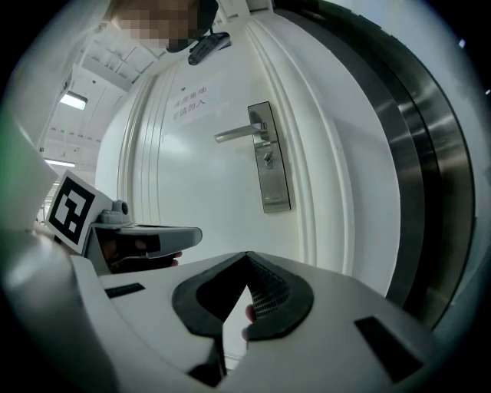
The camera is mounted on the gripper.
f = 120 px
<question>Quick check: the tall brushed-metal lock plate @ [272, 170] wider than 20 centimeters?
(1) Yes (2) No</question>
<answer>2</answer>
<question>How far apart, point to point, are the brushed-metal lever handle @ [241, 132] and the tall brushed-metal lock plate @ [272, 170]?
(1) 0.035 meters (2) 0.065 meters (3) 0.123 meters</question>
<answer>3</answer>
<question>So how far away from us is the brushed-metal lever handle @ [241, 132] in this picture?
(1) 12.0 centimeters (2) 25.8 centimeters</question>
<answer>2</answer>
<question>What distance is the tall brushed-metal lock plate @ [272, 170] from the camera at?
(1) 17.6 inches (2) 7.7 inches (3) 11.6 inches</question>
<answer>3</answer>
